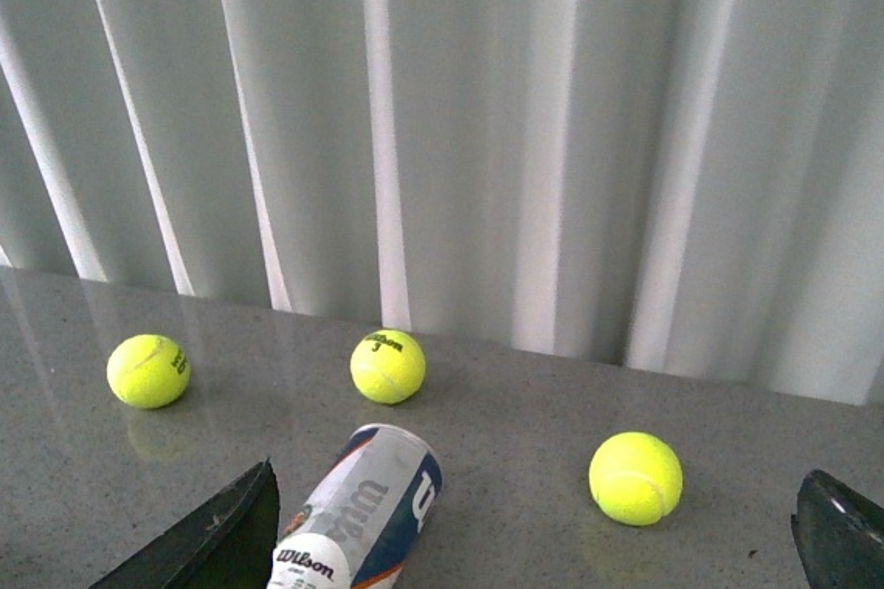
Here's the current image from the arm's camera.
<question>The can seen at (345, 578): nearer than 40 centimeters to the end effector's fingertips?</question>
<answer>Yes.</answer>
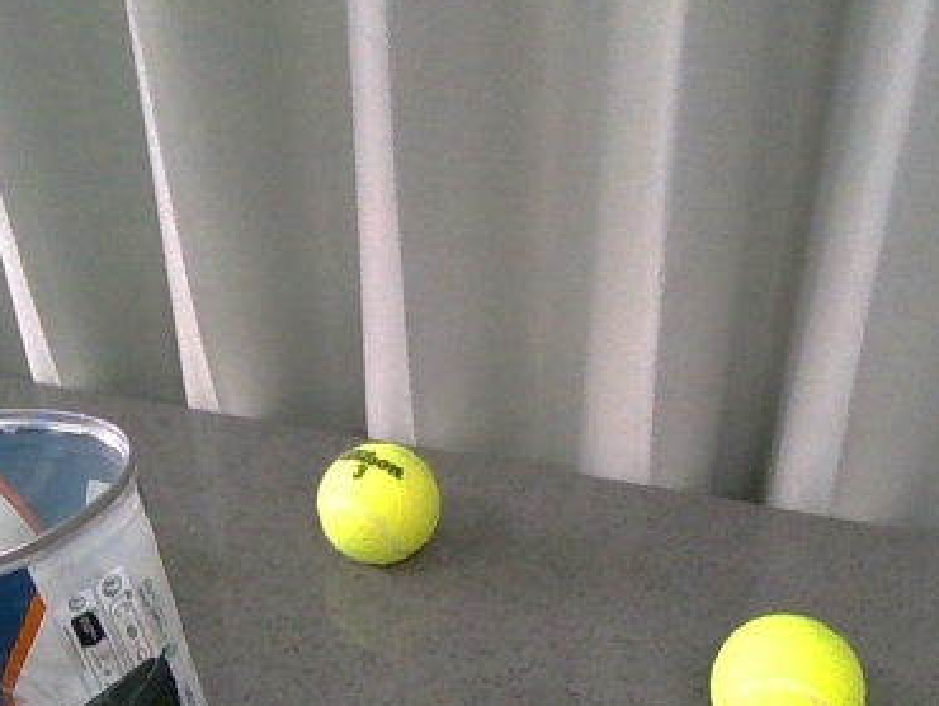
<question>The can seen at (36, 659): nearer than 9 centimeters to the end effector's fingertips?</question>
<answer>No.</answer>
